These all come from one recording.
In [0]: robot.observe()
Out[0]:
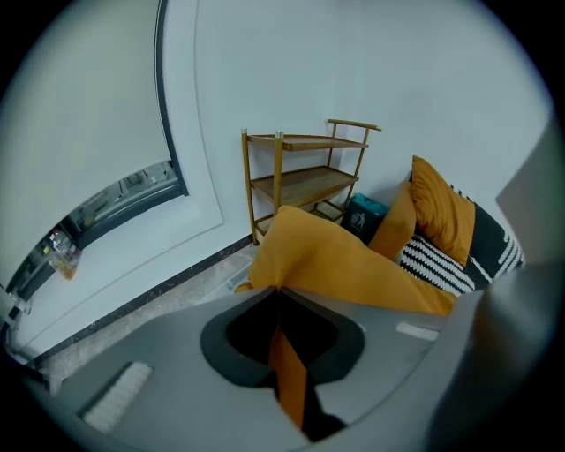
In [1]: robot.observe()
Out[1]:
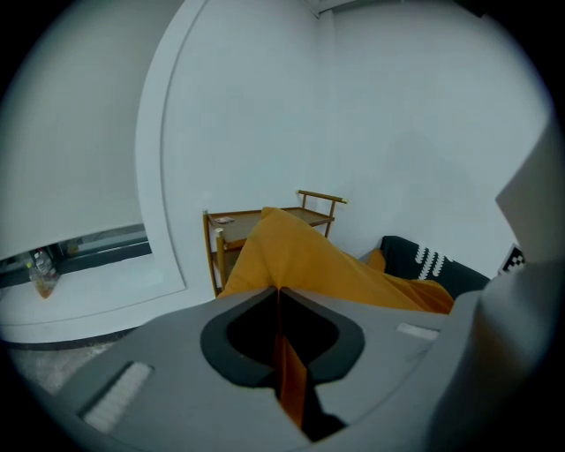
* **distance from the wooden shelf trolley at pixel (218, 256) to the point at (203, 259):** 30.8 centimetres.
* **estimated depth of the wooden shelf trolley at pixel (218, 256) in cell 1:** 40.2 centimetres.
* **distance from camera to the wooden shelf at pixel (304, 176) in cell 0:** 77.3 centimetres.
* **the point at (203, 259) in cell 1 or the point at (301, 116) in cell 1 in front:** The point at (203, 259) in cell 1.
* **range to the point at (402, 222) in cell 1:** 64.0 centimetres.
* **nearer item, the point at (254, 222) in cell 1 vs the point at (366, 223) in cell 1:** The point at (254, 222) in cell 1.
